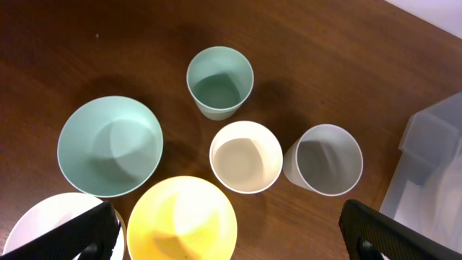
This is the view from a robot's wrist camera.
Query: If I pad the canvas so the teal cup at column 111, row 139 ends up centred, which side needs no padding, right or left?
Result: right
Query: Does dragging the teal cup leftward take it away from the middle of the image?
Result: yes
